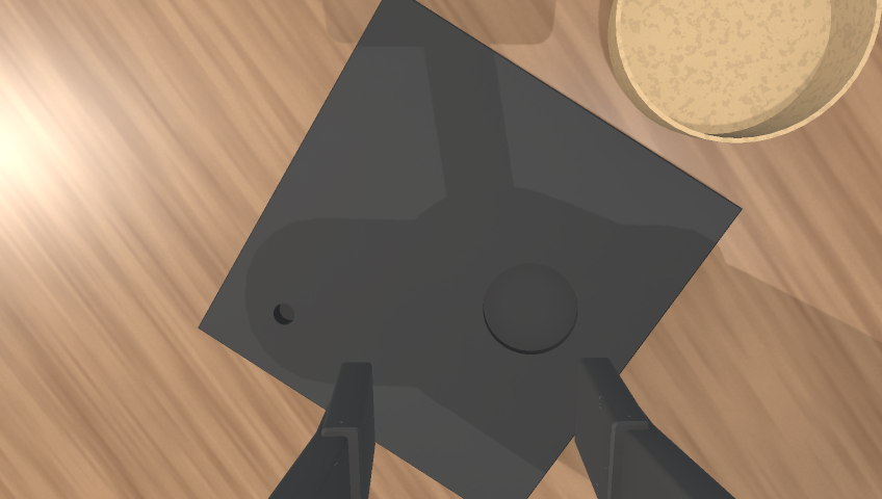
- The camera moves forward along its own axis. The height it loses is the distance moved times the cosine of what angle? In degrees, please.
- around 12 degrees
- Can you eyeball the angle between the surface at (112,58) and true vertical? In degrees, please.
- around 90 degrees
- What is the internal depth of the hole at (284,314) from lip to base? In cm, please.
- around 0.5 cm
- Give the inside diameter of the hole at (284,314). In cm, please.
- around 0.7 cm
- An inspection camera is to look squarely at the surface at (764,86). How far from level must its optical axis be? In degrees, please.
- around 90 degrees
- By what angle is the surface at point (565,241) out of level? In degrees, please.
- around 0 degrees
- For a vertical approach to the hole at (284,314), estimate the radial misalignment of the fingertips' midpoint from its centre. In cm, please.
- around 6.5 cm
